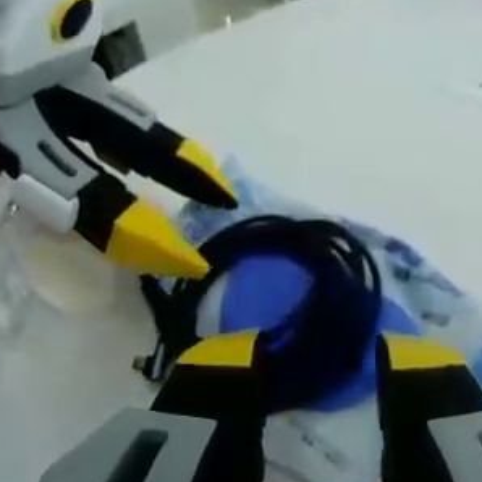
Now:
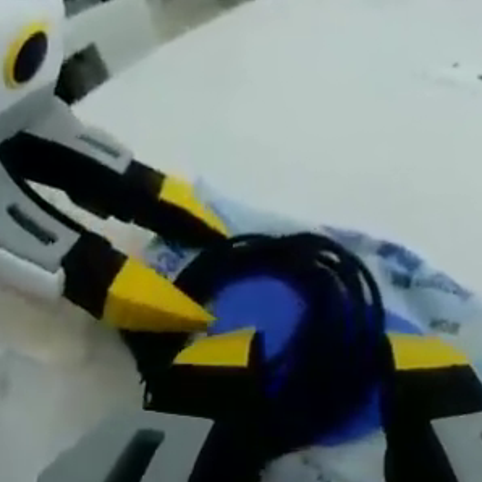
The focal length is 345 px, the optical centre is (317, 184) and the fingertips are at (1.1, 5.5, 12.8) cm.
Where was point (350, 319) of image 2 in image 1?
[351, 297]
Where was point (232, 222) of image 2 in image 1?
[256, 203]
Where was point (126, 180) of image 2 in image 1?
[149, 138]
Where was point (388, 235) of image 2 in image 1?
[397, 233]
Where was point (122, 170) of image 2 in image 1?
[146, 128]
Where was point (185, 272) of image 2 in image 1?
[206, 244]
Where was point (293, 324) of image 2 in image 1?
[299, 298]
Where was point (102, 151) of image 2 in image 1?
[129, 110]
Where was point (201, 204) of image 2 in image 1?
[225, 175]
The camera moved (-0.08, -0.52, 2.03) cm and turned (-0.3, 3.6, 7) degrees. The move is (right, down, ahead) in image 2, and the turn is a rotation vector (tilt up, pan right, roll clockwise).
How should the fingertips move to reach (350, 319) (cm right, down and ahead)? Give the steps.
Match in image 1: (351, 297)
Lens distortion: too large to triangulate
Depth ≈ 13.4 cm
Right of the camera ≈ 1.3 cm
Down from the camera ≈ 5.6 cm
From the fingertips = (right, down, depth) - fingertips = (1.3, 5.6, 13.4) - (1.1, 5.5, 12.8) = (0.2, 0.1, 0.6) cm
If I closed now, would that point be between the fingertips? maybe
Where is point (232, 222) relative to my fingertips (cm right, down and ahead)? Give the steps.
Match in image 1: (256, 203)
Lens distortion: too large to triangulate
Depth ≈ 19.4 cm
Right of the camera ≈ -5.0 cm
Down from the camera ≈ 2.2 cm
From the fingertips = (right, down, depth) - fingertips = (-5.0, 2.2, 19.4) - (1.1, 5.5, 12.8) = (-6.1, -3.3, 6.6) cm
If I closed now, would that point be between the fingertips? no
